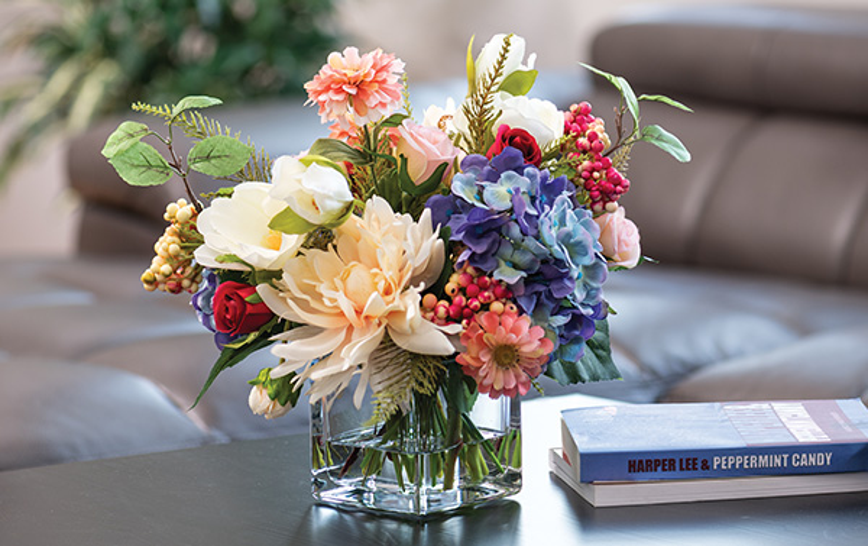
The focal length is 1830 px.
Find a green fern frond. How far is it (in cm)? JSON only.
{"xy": [485, 105], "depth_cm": 138.3}
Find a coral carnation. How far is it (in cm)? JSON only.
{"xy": [356, 87], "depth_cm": 134.5}
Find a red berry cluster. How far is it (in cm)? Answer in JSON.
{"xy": [595, 160], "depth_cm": 136.5}
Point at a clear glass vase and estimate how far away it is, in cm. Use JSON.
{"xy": [415, 455], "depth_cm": 138.6}
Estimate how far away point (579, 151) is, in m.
1.36
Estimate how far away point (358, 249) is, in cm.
133.2
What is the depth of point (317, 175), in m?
1.29
